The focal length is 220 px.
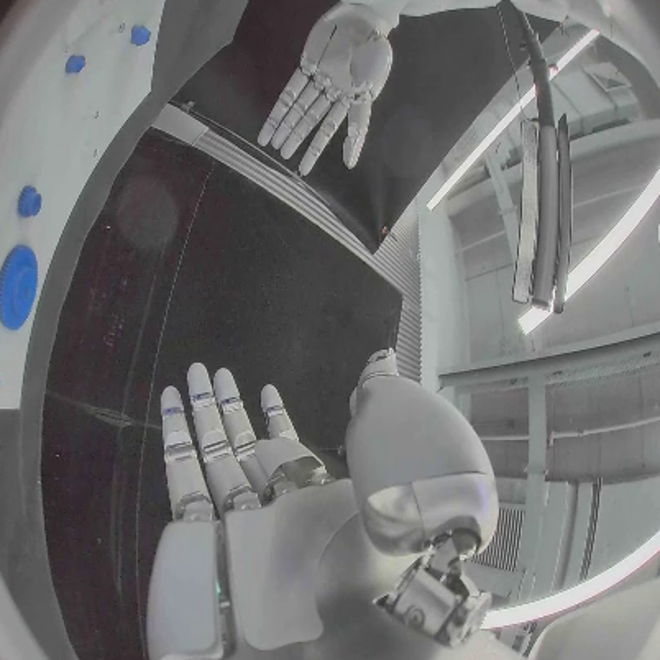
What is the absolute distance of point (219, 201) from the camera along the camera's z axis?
26.91 inches

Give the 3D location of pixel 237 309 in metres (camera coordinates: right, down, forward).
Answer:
(-0.315, -0.059, 0.718)

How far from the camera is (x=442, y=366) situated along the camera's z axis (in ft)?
5.945

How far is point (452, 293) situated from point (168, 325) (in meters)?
2.391

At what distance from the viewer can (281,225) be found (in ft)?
2.740

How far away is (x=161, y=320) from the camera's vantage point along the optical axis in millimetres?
574

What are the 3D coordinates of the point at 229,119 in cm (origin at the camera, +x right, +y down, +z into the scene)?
(-41.7, -70.3, 71.7)

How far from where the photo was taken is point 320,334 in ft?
3.015

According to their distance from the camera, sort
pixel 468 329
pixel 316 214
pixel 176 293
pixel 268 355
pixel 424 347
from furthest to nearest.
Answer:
1. pixel 468 329
2. pixel 424 347
3. pixel 316 214
4. pixel 268 355
5. pixel 176 293

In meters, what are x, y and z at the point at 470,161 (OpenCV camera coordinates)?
(1.327, -1.336, 1.667)

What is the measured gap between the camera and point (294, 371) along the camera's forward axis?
822 millimetres

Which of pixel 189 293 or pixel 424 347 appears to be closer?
pixel 189 293

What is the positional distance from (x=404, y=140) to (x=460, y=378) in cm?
167.8

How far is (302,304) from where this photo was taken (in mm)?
875

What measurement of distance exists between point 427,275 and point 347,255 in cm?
106.3

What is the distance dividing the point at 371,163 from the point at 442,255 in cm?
149.0

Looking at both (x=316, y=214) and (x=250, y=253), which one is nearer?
(x=250, y=253)

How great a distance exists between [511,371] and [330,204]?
182.5 cm

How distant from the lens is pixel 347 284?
1.045m

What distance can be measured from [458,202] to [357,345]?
2.578 meters

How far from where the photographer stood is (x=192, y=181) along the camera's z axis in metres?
0.622

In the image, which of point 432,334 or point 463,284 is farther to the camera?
point 463,284

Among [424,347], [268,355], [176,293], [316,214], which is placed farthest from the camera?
[424,347]
